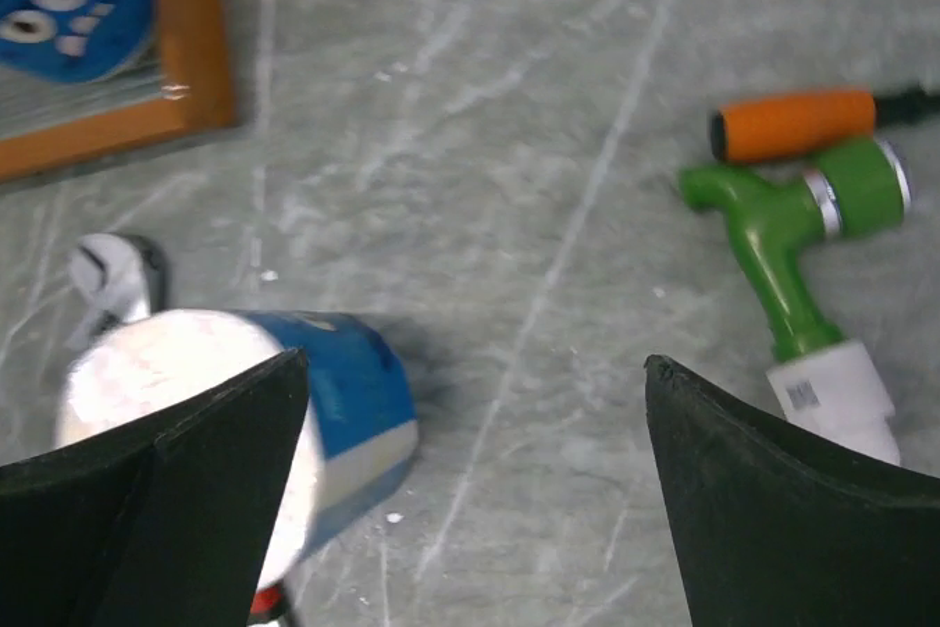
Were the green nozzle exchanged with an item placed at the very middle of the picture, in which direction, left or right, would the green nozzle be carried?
left
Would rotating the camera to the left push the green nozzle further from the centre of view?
yes
